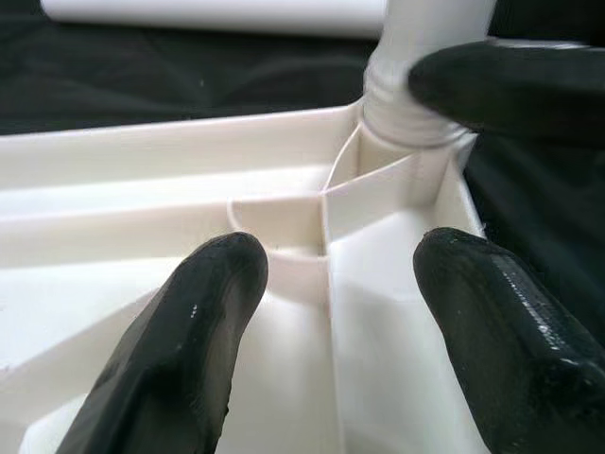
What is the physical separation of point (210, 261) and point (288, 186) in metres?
0.11

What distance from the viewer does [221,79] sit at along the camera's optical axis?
25.2 cm

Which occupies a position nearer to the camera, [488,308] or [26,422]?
[488,308]

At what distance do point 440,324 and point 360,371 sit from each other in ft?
0.15

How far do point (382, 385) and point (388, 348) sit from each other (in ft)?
0.04

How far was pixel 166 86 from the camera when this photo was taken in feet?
0.83

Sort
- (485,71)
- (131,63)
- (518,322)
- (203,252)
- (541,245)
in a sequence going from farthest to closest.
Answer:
(131,63) > (541,245) > (485,71) > (203,252) > (518,322)

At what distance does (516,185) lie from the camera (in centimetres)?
17.7

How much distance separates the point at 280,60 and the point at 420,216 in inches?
6.11

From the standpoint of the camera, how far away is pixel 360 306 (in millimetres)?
140

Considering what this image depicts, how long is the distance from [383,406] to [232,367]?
0.06 m

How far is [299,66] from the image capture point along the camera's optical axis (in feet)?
0.83

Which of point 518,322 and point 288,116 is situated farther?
point 288,116

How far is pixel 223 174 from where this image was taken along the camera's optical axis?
7.45 inches

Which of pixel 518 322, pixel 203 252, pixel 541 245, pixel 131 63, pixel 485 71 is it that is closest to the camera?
pixel 518 322

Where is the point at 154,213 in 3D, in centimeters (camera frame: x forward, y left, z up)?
(15.3, 6.0, 0.4)

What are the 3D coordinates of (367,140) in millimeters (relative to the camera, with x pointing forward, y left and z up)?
(165, -27, 36)

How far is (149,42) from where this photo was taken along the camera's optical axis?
0.939 ft

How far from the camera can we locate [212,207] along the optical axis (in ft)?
0.49

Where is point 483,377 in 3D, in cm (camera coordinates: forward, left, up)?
(6.9, -3.2, -2.8)

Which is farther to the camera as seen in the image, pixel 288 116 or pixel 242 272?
pixel 288 116

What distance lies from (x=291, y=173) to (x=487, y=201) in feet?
0.30

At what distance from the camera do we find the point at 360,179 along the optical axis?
14.9cm
